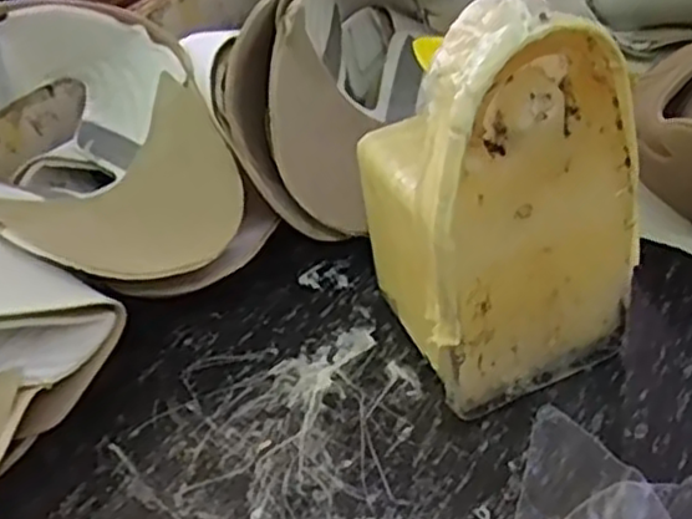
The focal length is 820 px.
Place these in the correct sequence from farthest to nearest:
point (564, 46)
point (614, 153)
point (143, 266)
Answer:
point (143, 266), point (614, 153), point (564, 46)

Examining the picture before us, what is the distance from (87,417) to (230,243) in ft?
0.417

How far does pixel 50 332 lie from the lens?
463mm

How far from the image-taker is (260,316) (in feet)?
1.693

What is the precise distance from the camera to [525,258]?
1.351 feet

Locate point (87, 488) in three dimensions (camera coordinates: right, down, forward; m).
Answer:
(-0.131, 0.118, 0.438)

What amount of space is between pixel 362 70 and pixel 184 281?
0.687ft

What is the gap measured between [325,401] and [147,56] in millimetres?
256

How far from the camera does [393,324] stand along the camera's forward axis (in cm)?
49.0

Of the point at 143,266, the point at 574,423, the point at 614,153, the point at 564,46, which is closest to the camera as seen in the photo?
the point at 564,46

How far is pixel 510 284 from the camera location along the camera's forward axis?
41.5 centimetres

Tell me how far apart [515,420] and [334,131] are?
22.1 centimetres

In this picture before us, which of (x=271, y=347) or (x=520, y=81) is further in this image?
(x=271, y=347)

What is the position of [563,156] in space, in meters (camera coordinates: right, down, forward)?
(0.100, -0.048, 0.372)

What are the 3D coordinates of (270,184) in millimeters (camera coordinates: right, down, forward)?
(-45, -45, 511)

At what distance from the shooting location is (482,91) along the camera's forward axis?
31.6 centimetres

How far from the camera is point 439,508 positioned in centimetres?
39.9

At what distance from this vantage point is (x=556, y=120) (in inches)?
13.84

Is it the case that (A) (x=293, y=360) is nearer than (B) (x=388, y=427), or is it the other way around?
(B) (x=388, y=427)

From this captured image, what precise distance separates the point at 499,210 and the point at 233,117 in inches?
7.49

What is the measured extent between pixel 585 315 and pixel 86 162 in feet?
1.111

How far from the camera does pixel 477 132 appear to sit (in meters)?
0.338

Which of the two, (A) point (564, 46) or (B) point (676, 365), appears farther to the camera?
(B) point (676, 365)
